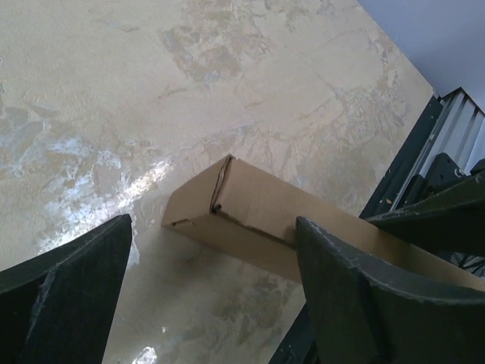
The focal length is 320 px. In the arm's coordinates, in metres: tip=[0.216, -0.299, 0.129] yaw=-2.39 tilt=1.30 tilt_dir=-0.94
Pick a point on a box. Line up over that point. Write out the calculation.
Box: at (236, 208)
Going straight down, the gripper lands at: (212, 223)
Error right in the image ≈ 0.008 m
Error up in the image ≈ 0.005 m
Image right, in the arm's axes = (cos(yaw), sin(yaw)) = (cos(-2.39), sin(-2.39)) = (-0.731, -0.683)
Image up, in the arm's axes = (-sin(yaw), cos(yaw)) = (0.683, -0.731)
Move = error right * image right + error up * image up = 0.008 * (-0.731, -0.683) + 0.005 * (0.683, -0.731) = (-0.002, -0.009) m
Goal = tip + move = (0.216, -0.299) + (-0.002, -0.009) = (0.214, -0.308) m
Length of the move = sqrt((-0.002)^2 + (-0.009)^2) = 0.009 m
Lined up before moving (within 0.02 m)? 0.009 < 0.02, so yes
